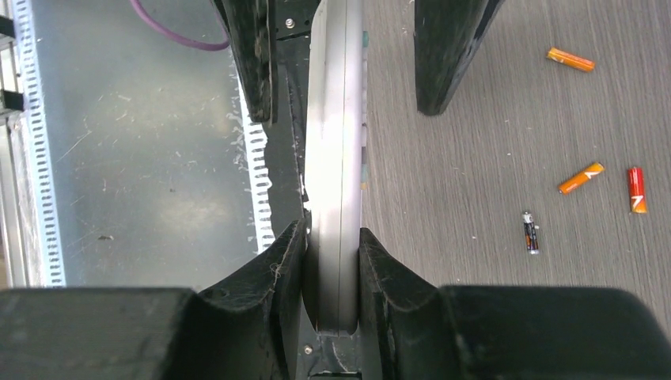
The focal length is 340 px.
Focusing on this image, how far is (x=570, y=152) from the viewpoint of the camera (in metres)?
0.341

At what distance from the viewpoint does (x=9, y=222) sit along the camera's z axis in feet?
1.808

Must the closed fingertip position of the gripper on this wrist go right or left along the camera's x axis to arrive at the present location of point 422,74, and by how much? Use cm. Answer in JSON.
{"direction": "right", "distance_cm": 3.3}

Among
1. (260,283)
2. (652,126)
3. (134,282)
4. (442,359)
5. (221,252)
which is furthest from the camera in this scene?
(134,282)

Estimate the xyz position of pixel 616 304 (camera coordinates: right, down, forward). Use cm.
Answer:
(2.8, 1.1, 3.3)

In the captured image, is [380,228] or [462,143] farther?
[380,228]

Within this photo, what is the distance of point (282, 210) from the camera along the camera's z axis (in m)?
0.424

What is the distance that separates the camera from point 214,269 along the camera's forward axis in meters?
0.454

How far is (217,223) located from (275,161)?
11.6cm

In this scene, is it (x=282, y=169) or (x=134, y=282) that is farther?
(x=134, y=282)

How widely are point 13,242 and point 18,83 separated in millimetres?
255

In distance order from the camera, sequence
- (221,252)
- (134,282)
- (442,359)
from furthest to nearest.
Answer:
(134,282) > (221,252) > (442,359)

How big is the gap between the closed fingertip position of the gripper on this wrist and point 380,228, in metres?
0.253

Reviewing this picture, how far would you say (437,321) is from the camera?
0.040 metres

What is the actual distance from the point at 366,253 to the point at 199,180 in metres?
0.402

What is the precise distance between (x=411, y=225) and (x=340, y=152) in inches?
11.15

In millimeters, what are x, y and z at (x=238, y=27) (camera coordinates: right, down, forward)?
(-26, -42, 88)

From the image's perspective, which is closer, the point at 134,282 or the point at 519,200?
the point at 519,200

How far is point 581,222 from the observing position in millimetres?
341

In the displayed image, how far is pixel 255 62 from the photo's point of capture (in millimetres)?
95

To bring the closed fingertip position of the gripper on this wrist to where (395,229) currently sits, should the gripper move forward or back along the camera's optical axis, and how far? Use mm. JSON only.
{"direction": "forward", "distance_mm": 242}

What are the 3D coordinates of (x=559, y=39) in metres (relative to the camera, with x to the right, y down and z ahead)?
(0.223, -0.152, 0.340)

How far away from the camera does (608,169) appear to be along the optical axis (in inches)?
13.12

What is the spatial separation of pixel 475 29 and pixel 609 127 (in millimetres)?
323

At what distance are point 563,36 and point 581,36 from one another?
0.052ft

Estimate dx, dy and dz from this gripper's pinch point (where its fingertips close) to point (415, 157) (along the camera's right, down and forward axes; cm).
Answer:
(9.0, -5.5, 23.3)

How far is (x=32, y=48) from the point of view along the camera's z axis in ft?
1.728
